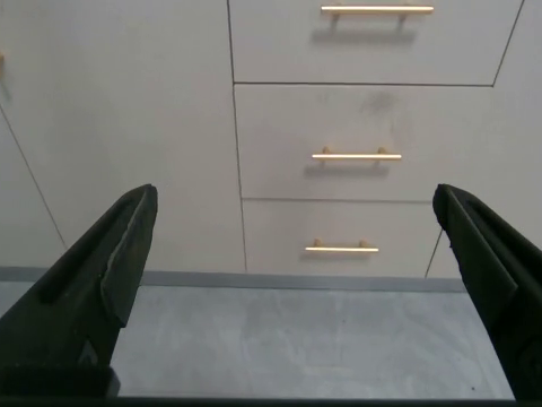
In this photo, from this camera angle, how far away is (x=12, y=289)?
0.920 metres

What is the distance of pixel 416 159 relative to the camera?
2.067ft

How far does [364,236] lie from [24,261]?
0.760 metres

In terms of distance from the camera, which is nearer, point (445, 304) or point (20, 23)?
point (20, 23)

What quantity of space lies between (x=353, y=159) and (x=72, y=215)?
563mm

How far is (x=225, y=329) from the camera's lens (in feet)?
2.691

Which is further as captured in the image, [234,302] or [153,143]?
[234,302]

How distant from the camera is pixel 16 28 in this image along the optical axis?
1.747 ft

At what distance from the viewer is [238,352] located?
30.62 inches

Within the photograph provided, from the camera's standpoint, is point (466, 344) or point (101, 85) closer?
point (101, 85)

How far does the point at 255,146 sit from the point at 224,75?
127mm

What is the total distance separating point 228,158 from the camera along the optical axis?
641mm

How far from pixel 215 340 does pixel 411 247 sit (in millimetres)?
458

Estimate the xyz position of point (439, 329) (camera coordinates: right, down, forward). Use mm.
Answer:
(371, 277, 812)

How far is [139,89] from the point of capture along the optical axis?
0.577m

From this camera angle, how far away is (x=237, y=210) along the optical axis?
27.94 inches

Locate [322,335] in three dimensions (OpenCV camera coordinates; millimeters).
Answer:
(111, 285, 802)
